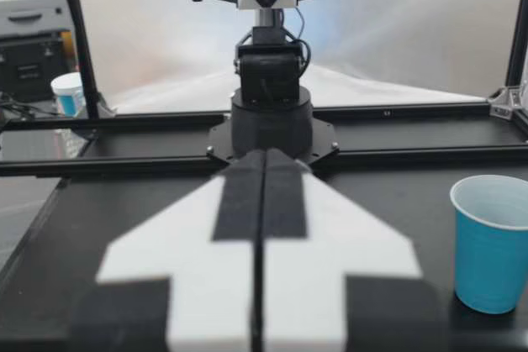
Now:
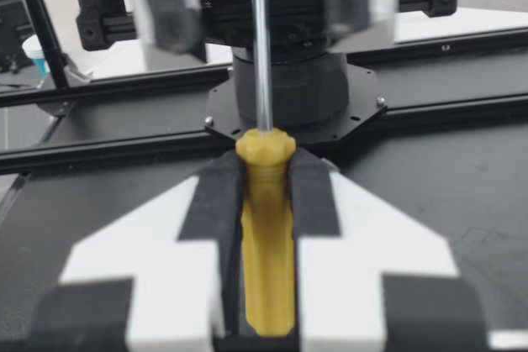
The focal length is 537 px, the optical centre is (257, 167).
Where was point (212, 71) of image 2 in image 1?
[212, 115]
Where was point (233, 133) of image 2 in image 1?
[227, 159]
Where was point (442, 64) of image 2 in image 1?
[384, 124]
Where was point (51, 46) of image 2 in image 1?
[90, 86]
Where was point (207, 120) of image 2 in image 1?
[209, 148]
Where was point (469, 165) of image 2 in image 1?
[391, 191]
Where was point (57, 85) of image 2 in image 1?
[90, 115]
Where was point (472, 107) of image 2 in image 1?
[399, 154]
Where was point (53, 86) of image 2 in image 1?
[86, 116]
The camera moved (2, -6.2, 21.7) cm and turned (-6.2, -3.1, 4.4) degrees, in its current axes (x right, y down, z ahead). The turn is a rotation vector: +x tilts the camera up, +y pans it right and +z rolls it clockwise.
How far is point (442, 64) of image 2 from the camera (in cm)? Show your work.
Same point in image 1: (384, 124)
Lens distortion: small
Without the rotation = (384, 124) rotated by (6.2, 3.1, -4.4) degrees = (411, 53)
Shift in x = 411 - 442 = -31 px
Pixels from centre = 411 - 257 = 154 px
Depth = (focal length * move right - pixels from centre * move ahead) / shift = (537 * 2 - 154 * 21.7) / (-31) = (1074 - 3341.8) / (-31) = -2267.8 / (-31) = 73.2 cm
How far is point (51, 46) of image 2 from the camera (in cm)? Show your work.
Same point in image 1: (90, 86)
Lens distortion: small
Without the rotation = (90, 86) rotated by (6.2, 3.1, -4.4) degrees = (110, 39)
Shift in x = 110 - 51 = 59 px
Pixels from centre = 110 - 257 = -147 px
Depth = (focal length * move right - pixels from centre * move ahead) / shift = (537 * 2 - (-147) * 21.7) / 59 = (1074 - (-3189.9)) / 59 = 4263.9 / 59 = 72.3 cm
